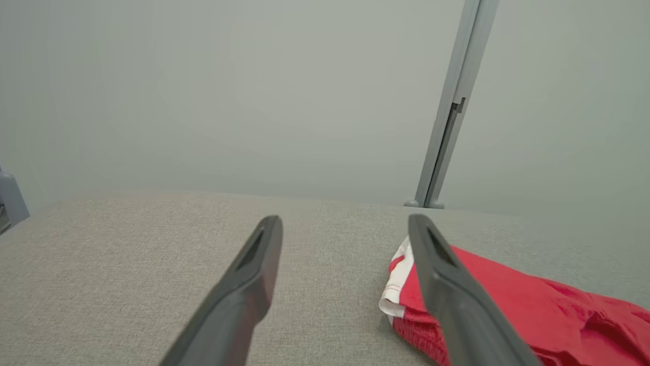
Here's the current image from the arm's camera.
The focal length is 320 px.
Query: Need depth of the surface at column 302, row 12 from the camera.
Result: The camera is 61.9 centimeters from the surface at column 302, row 12.
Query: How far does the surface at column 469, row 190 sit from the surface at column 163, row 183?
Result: I get 74.6 centimeters.
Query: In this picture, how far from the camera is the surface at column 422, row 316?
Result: Looks like 22.6 centimeters.
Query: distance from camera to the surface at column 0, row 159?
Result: About 73.1 centimeters.
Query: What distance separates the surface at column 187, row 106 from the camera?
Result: Approximately 68.9 centimeters.
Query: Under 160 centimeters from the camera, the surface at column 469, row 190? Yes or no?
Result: Yes
